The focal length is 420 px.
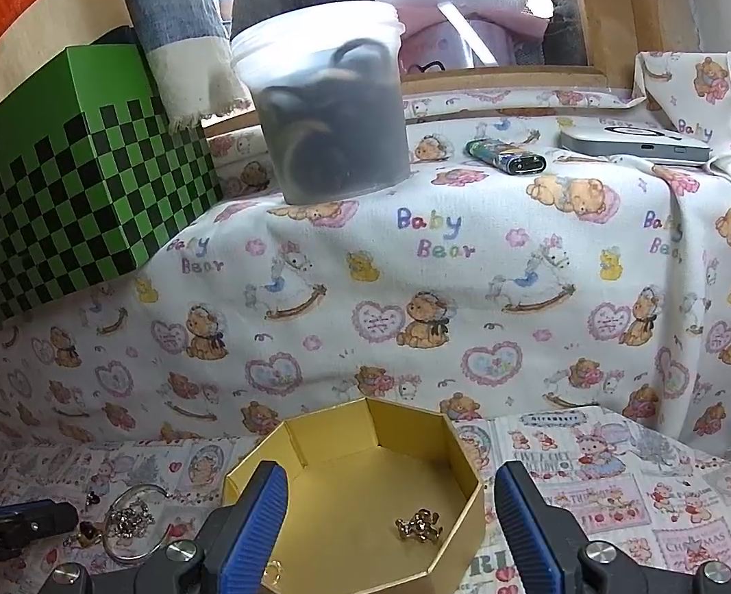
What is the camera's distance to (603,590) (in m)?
0.05

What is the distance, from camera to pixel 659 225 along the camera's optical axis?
18.6cm

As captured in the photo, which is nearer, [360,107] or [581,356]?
[360,107]

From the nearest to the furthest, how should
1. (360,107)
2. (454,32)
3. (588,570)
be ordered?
1. (588,570)
2. (360,107)
3. (454,32)

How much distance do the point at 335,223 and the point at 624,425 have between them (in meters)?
0.21

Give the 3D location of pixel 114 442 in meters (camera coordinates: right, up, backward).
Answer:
(-0.217, -0.114, -0.296)

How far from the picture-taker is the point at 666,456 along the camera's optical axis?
19.5cm

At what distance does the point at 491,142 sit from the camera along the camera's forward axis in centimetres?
25.7

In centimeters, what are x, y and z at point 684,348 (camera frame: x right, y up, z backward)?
(18.3, -2.3, -19.1)

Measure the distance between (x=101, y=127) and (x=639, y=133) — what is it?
0.31 metres

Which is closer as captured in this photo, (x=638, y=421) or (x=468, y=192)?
(x=468, y=192)

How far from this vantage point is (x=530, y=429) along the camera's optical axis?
9.06 inches

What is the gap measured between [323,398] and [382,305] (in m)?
0.07

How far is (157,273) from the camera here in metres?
0.23

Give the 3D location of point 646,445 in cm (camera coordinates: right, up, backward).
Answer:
(17.1, -8.5, -20.3)

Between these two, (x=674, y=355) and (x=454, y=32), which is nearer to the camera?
(x=674, y=355)

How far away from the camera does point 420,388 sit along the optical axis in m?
0.25

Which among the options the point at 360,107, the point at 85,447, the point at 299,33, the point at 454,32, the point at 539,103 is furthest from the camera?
the point at 454,32

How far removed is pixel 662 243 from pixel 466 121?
15.6cm

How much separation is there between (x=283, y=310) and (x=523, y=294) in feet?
0.43

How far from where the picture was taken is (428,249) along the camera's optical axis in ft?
0.67

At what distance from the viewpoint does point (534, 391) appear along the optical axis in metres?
0.24

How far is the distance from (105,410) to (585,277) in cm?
35.0
